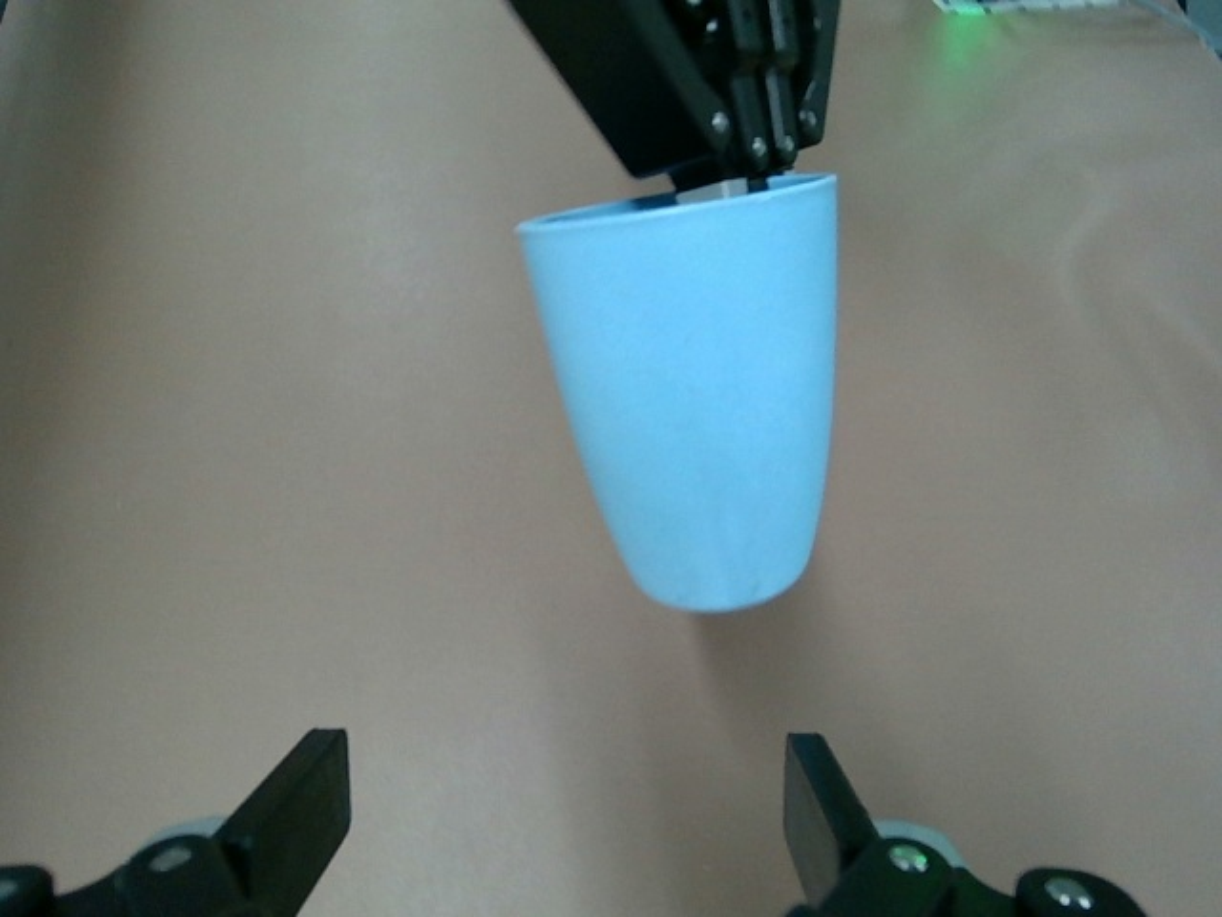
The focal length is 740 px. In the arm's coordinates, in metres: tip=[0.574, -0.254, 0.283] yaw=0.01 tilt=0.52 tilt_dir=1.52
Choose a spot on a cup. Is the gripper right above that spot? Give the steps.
Cup: at (695, 394)
Spot straight below the gripper: (587, 782)
Offset right in the image ≈ 0.032 m
Offset up in the image ≈ 0.087 m
Image right, in the arm's axes = (cos(yaw), sin(yaw)) = (cos(0.01), sin(0.01)) = (1.000, 0.010)
Image up, in the arm's axes = (-sin(yaw), cos(yaw)) = (-0.010, 1.000)
Move = offset right × image right + offset up × image up = 0.032 × (1.000, 0.010) + 0.087 × (-0.010, 1.000) = (0.031, 0.087) m
Target = tip + move = (0.574, -0.254) + (0.031, 0.087) = (0.605, -0.167) m
Distance to move = √(0.031² + 0.087²) = 0.092 m
Lined up (within 0.02 m)? 0.092 ≥ 0.02, so no
